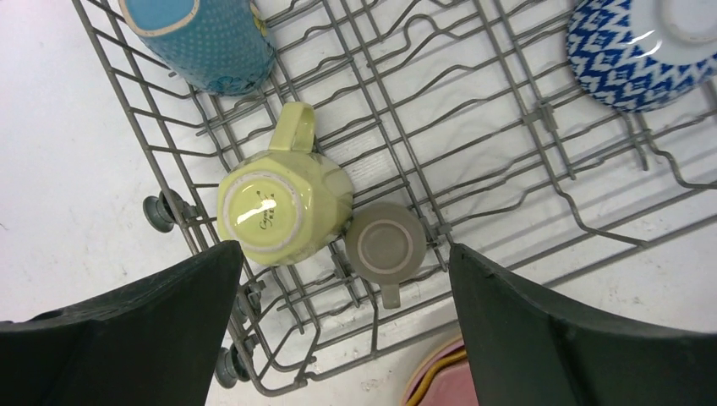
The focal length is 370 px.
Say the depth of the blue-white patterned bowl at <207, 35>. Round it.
23 centimeters
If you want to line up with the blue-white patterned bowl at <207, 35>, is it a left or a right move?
Left
